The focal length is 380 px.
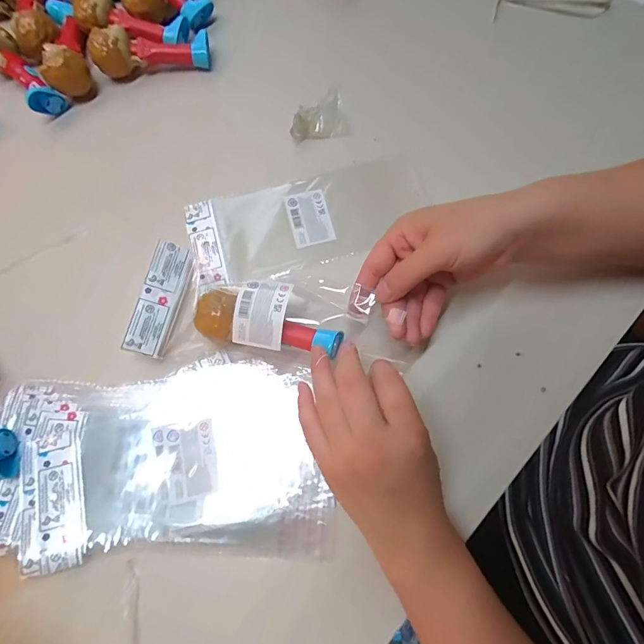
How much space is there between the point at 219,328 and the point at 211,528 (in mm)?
153

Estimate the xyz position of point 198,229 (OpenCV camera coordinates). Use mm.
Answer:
(-121, -90, 373)

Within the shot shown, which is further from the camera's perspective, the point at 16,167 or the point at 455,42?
the point at 455,42

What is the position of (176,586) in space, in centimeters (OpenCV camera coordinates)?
(-10.9, 19.8, 28.5)

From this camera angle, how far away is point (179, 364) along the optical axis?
1.094ft

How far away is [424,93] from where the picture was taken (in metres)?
0.64

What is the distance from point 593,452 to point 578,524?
0.188 ft

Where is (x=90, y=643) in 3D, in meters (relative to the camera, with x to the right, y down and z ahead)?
(-0.164, 0.229, 0.271)

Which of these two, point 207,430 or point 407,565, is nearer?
point 407,565

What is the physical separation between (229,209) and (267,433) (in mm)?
217

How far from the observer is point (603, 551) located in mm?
284

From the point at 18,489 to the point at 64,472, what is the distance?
34mm

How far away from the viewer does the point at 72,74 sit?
397 millimetres

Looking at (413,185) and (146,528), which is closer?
(146,528)

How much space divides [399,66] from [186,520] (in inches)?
27.01

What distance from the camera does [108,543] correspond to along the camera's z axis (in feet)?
0.94

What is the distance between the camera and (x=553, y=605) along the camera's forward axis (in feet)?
1.12

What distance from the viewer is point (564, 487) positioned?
1.038 feet

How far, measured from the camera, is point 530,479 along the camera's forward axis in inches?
13.72

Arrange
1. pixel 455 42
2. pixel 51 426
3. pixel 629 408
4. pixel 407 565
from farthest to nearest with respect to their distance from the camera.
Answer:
pixel 455 42 > pixel 51 426 > pixel 629 408 > pixel 407 565

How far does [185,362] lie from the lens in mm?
334

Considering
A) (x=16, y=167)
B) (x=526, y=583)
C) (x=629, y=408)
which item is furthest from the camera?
(x=16, y=167)

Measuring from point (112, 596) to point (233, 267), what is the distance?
0.27 metres
